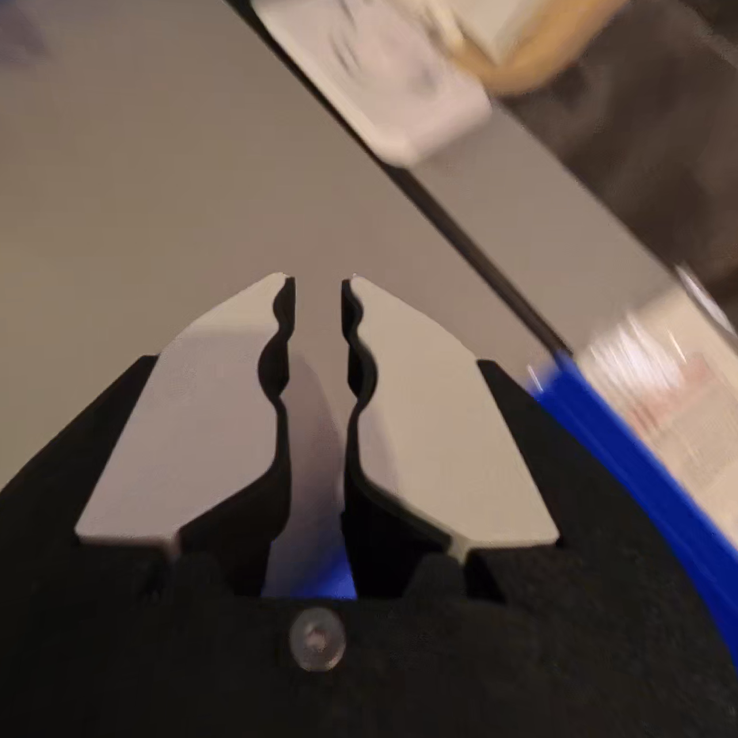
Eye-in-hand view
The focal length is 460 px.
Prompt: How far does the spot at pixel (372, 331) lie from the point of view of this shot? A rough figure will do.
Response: 10 centimeters

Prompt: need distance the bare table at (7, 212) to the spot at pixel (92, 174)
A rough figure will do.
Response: 7 centimeters

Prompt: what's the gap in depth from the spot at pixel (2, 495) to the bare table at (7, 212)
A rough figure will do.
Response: 25 centimeters

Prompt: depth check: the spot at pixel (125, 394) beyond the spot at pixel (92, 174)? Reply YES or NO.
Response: NO

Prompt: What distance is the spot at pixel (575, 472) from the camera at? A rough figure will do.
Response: 8 centimeters

